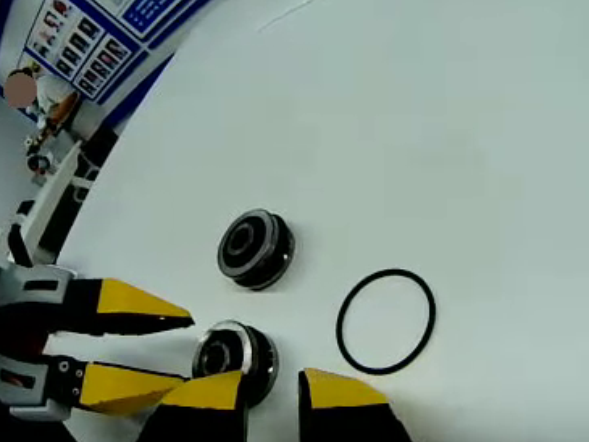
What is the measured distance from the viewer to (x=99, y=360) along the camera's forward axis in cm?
25.8

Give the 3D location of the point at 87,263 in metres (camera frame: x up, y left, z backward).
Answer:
(-0.061, 0.284, -0.408)

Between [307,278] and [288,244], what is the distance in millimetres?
23

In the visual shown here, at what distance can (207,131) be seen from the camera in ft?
1.197

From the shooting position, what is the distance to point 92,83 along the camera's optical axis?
108.69 inches

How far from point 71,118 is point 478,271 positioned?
2529 mm

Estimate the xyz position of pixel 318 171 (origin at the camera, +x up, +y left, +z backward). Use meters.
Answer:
(0.030, -0.015, -0.207)

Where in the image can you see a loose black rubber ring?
[388,321]

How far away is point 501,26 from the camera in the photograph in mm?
169

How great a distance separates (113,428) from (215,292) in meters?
0.140

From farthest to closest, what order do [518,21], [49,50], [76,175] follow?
[49,50], [76,175], [518,21]

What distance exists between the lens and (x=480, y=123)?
149 mm

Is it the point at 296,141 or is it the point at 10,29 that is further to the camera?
the point at 10,29

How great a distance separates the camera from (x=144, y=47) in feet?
7.823

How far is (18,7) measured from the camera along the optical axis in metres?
1.894

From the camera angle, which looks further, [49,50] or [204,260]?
[49,50]

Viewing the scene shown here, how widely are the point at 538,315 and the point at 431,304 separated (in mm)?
43

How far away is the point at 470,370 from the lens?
100mm

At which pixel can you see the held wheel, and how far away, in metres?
(236, 360), 0.142 metres
